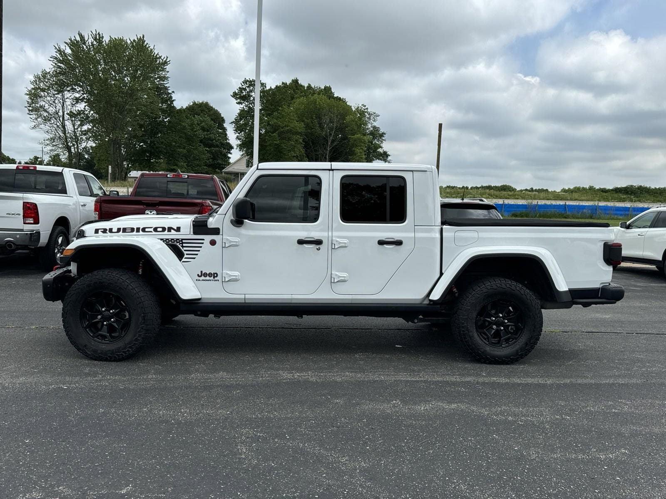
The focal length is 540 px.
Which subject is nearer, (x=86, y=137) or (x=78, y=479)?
(x=78, y=479)

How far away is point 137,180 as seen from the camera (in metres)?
11.4

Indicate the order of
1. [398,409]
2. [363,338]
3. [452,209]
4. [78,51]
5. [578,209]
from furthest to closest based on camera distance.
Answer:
[78,51], [578,209], [452,209], [363,338], [398,409]

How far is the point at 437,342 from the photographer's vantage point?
234 inches

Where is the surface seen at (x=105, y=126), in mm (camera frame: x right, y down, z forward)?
(-20974, -11400, 50156)

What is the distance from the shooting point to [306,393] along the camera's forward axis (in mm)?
4242

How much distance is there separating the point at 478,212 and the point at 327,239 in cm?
558

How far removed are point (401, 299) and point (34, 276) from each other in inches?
315

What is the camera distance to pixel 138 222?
5.00 m

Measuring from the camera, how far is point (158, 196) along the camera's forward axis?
11.3 m

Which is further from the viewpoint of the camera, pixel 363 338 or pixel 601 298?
pixel 363 338

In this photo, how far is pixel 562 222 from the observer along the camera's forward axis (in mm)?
5152

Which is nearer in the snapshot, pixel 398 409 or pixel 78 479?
pixel 78 479

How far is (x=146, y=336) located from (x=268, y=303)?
1.11 metres

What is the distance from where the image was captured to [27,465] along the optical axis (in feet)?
9.98

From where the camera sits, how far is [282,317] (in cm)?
694

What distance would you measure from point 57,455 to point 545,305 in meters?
4.21

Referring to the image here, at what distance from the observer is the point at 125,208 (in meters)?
9.22

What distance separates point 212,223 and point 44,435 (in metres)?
2.15

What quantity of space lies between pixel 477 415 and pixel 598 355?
235cm

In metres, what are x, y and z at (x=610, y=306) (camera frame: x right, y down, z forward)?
(4.25, 0.87, 8.30)

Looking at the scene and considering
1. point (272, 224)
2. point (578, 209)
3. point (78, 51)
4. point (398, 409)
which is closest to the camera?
point (398, 409)

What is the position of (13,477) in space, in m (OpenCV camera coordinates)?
(-1.72, 1.22, 2.91)
